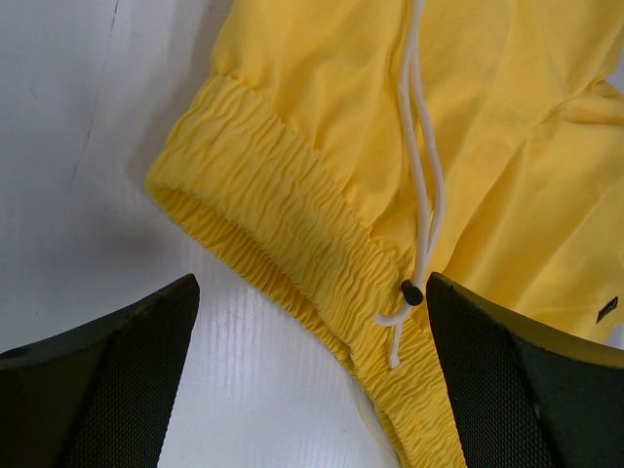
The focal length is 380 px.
- camera to the surface at x=35, y=110 longer than camera to the surface at x=584, y=418? Return a boolean.
- true
- How much distance separates the camera from the surface at x=176, y=421?
- Around 16.5 cm.
- How far away does the surface at x=458, y=327 sit from the point where this was shot?
- It's about 11.7 cm away.
- From where this photo was taken, how far away is the surface at x=204, y=274?
- 16.6 cm from the camera.
- Work out how far the surface at x=584, y=418 is from the surface at x=35, y=110.
- Somewhere around 16.9 cm.
- What distance separates the surface at x=359, y=195 from the camera?
- Close to 18.1 cm.
